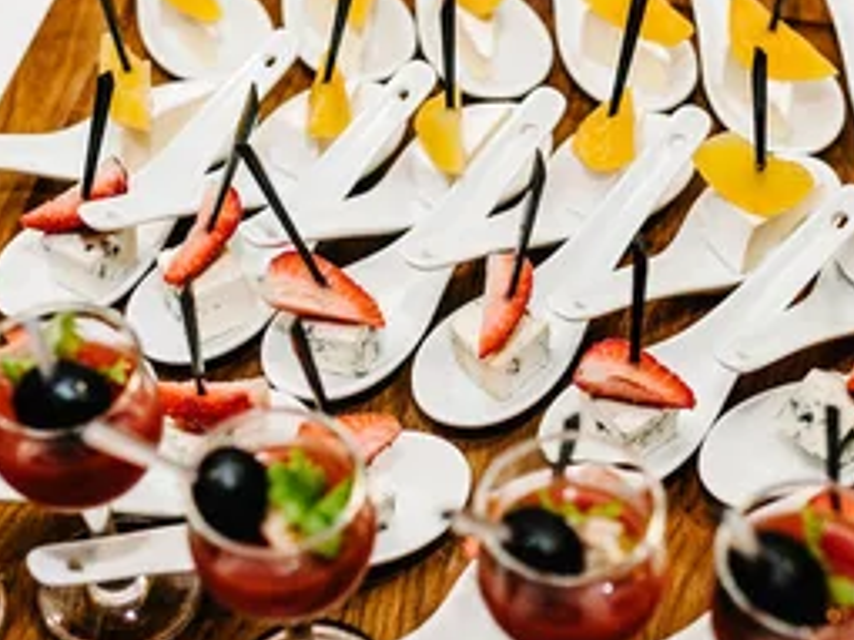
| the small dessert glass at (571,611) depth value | 0.659 m |
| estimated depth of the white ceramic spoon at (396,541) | 0.753 m |
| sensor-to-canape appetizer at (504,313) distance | 0.778 m |
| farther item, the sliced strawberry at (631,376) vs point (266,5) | point (266,5) |
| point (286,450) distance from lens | 0.691 m |
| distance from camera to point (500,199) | 0.835 m |
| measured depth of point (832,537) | 0.673 m |
